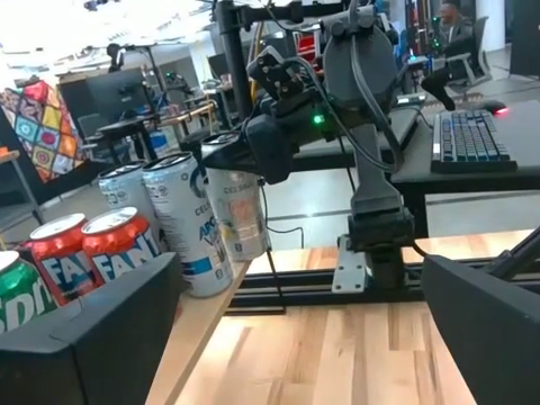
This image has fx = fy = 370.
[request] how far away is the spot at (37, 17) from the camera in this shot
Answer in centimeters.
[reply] 462.9 cm.
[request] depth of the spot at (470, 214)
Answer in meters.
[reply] I'd say 2.302 m.
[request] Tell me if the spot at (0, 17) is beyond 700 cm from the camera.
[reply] No.
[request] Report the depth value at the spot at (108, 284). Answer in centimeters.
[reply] I'd estimate 8.2 cm.
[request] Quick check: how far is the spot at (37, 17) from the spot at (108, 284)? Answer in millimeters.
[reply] It comes to 5913 mm.
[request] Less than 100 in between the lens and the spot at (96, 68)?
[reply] No.
